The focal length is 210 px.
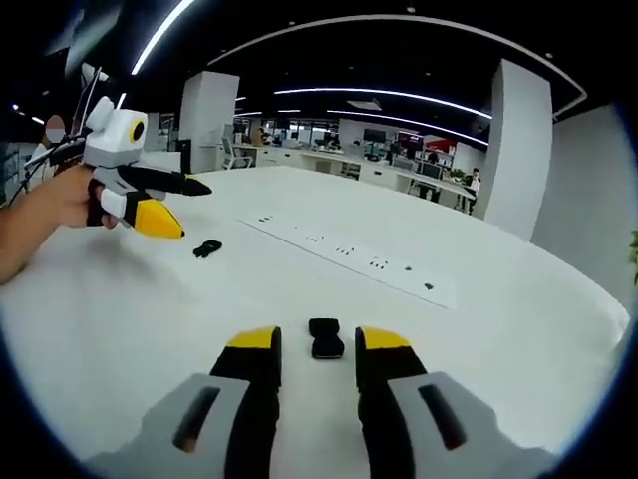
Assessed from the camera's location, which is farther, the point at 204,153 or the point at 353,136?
the point at 353,136

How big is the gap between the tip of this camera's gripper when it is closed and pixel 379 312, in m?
0.04

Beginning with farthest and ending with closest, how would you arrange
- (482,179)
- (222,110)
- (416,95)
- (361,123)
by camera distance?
1. (361,123)
2. (222,110)
3. (416,95)
4. (482,179)

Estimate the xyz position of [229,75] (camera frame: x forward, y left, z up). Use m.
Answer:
(3.412, 2.026, 3.722)

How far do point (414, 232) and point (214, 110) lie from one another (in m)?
4.89

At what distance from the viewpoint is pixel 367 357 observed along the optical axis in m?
0.08

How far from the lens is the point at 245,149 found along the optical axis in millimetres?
3038

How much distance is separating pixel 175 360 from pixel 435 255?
30.2cm

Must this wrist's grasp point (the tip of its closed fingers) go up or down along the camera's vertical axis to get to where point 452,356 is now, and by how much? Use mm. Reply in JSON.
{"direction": "down", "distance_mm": 30}

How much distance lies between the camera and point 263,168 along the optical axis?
2.555ft

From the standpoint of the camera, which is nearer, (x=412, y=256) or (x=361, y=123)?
(x=412, y=256)

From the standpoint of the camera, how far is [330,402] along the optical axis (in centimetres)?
8.4

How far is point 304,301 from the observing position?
15.6 centimetres

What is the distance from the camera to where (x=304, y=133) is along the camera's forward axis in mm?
4746

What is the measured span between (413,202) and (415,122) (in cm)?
521.6

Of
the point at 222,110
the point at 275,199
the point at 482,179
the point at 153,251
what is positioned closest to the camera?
the point at 153,251

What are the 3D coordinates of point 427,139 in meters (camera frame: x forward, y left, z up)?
(4.423, -2.791, 2.521)

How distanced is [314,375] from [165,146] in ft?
19.43

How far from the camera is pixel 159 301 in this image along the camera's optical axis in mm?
123

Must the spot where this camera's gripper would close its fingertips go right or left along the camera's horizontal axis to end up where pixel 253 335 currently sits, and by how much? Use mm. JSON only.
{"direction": "left", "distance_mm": 44}

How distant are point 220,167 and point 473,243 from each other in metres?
3.68

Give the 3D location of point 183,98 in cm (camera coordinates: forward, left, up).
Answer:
(339.3, 320.0, 332.2)

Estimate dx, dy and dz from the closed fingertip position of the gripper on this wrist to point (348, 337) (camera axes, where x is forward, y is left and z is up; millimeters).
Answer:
(1, -9, -12)

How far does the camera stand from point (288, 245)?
23.4cm

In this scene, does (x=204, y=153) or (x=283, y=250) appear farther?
(x=204, y=153)

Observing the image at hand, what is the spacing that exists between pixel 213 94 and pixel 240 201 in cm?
477.5

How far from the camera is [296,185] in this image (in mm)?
543
